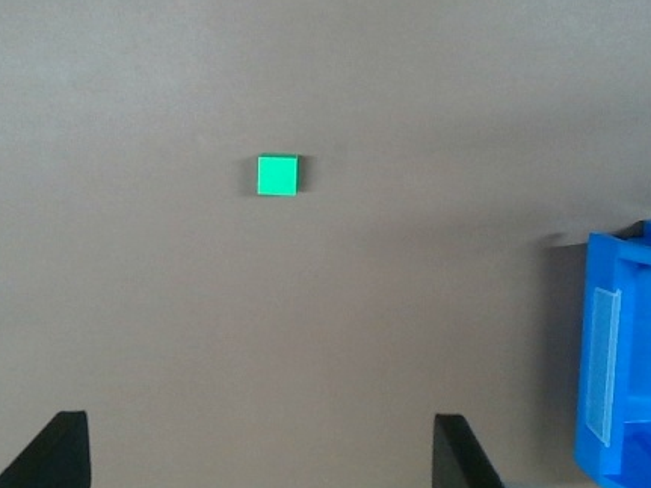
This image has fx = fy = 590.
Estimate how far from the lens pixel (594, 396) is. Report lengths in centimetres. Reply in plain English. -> The distance from the camera to pixel (594, 396) is 61.0 cm.
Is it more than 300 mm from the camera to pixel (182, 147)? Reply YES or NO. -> YES
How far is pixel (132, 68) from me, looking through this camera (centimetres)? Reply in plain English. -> The depth of pixel (132, 68) is 55.5 cm.
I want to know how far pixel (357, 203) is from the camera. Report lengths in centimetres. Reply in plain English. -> The distance from the camera to pixel (357, 203) is 59.2 cm.
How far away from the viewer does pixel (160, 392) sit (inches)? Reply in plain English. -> Pixel (160, 392) sits 24.9 in from the camera.
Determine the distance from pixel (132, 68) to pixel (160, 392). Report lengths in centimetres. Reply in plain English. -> The direct distance between pixel (132, 68) and pixel (160, 392) works out to 34.0 cm.
